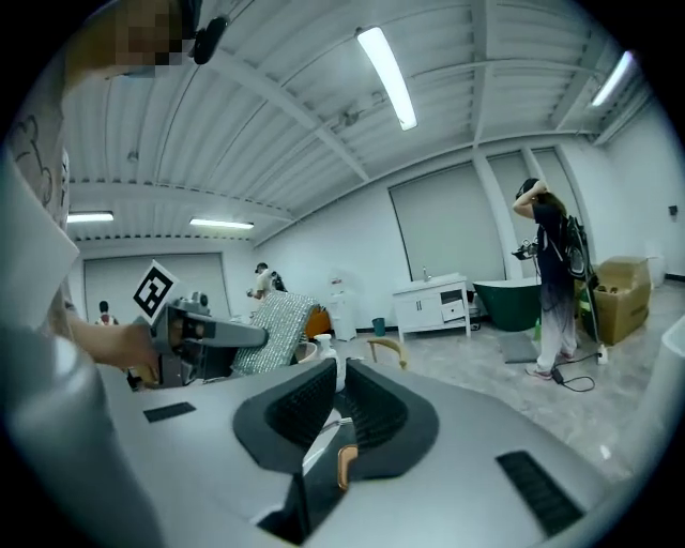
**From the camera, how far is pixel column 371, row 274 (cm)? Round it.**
Approx. 293 cm.

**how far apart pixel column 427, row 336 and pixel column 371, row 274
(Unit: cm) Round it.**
Approx. 142 cm.

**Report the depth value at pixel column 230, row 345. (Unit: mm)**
Approx. 164 mm.

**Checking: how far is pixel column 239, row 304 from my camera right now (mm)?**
Approx. 4002 mm.

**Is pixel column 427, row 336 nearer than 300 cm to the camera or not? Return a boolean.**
True

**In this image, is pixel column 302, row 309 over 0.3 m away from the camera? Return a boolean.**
False

